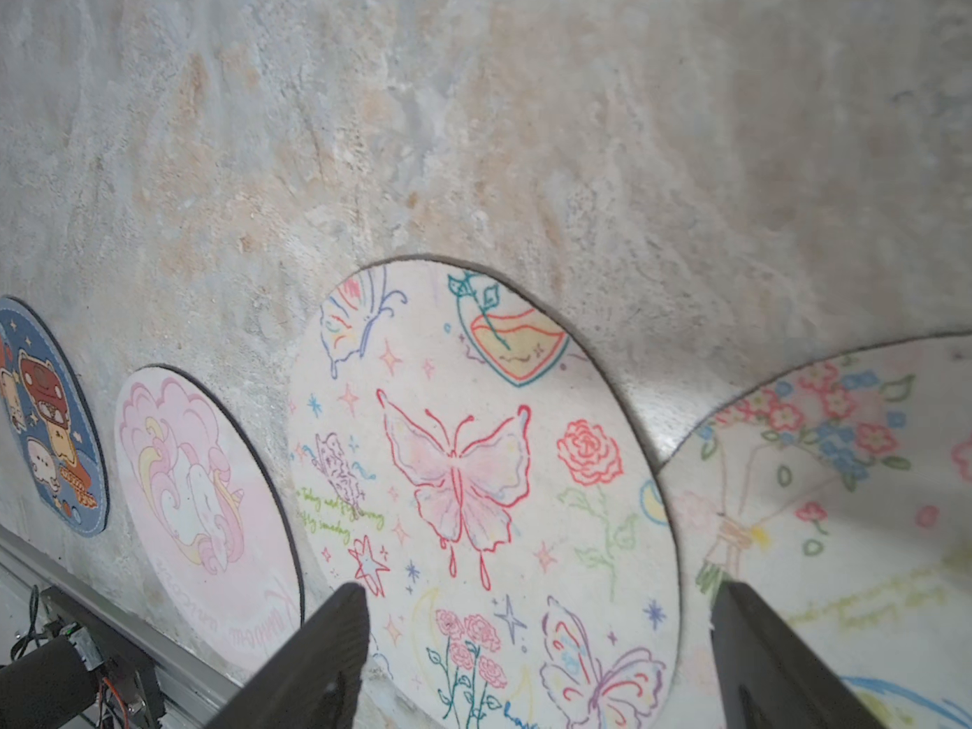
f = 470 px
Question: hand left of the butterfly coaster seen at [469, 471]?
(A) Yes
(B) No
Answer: (B)

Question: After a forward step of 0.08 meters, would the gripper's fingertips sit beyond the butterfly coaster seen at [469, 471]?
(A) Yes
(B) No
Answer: (A)

